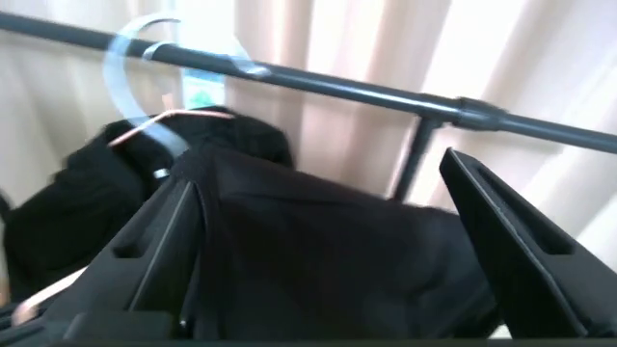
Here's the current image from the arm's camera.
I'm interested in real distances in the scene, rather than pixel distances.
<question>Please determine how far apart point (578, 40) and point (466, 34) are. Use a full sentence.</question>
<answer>The straight-line distance between point (578, 40) and point (466, 34) is 143mm.</answer>
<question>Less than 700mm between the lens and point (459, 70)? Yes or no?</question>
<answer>Yes</answer>
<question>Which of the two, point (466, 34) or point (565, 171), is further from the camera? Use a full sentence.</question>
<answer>Between point (466, 34) and point (565, 171), the more distant from the lens is point (565, 171).</answer>
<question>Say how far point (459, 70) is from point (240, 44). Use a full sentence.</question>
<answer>Point (459, 70) and point (240, 44) are 360mm apart.</answer>
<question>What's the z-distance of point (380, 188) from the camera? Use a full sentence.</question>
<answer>The camera sees point (380, 188) at a depth of 642mm.</answer>
